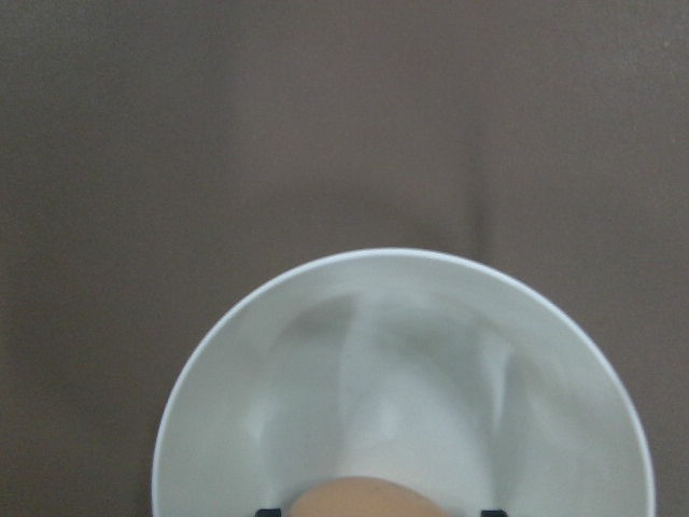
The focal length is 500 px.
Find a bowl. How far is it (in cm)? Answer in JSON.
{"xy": [409, 366], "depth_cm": 16.5}
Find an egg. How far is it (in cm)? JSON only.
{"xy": [366, 498], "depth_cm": 15.3}
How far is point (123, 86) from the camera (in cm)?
17.7
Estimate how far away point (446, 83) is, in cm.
16.9
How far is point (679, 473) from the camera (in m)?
0.16
